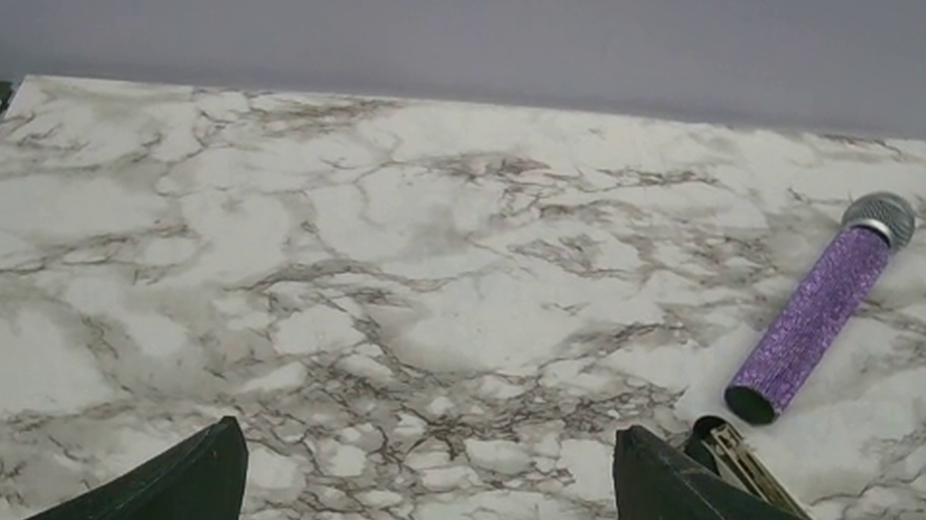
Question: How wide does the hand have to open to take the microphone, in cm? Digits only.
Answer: 3.8

